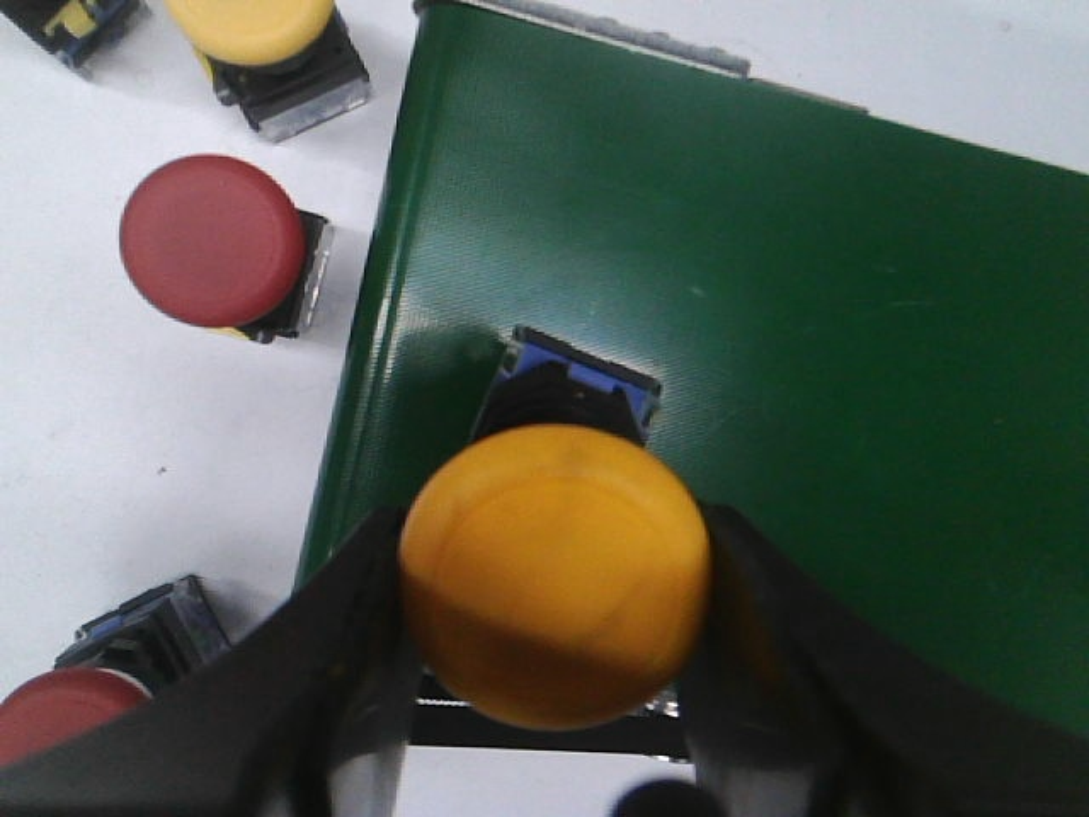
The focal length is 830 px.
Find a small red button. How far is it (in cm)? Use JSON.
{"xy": [213, 239], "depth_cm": 18.3}
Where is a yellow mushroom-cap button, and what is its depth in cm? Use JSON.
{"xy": [557, 552], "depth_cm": 10.2}
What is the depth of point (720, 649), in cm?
10.4
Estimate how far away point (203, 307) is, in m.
0.183
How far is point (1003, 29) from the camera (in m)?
0.285
